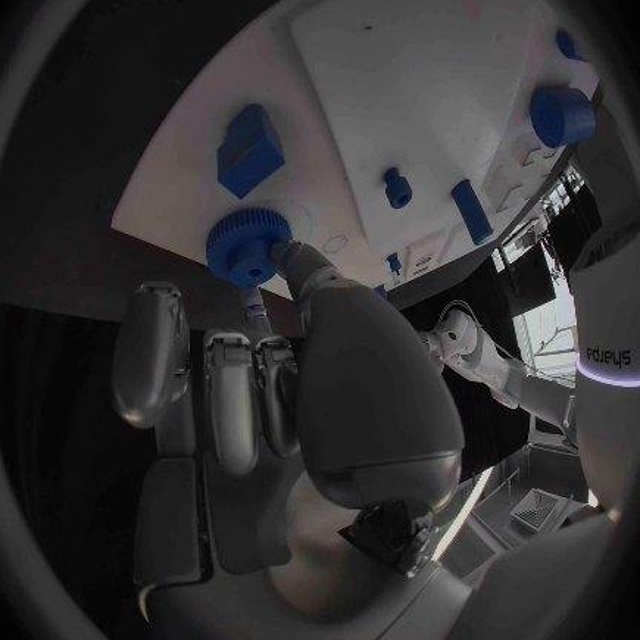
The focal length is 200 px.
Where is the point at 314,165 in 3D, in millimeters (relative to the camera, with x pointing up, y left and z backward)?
(66, 2, -93)

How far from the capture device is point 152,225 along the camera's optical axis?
0.081 meters

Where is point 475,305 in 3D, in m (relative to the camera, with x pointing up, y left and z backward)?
(0.079, -1.213, -1.270)

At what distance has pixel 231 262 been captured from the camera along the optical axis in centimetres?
11.7

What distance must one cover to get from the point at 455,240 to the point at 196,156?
29.3 centimetres

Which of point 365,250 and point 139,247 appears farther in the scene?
point 365,250

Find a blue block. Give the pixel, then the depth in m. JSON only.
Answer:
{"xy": [249, 149], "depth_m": 0.050}

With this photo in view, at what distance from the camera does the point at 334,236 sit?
0.522ft

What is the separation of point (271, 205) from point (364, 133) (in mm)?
64

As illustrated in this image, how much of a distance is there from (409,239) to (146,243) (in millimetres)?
245

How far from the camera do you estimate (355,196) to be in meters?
0.103

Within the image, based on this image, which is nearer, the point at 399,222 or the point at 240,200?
the point at 240,200

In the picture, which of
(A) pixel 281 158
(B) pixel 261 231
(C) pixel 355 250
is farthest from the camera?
(C) pixel 355 250

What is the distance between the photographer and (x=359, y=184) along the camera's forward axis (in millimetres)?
95

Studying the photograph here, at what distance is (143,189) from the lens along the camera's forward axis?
0.201 ft

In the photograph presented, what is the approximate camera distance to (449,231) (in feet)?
0.694

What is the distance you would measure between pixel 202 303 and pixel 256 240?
0.401ft

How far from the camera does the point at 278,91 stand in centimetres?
5.5

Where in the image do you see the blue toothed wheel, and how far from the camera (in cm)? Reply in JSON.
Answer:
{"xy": [249, 246], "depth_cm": 11.4}
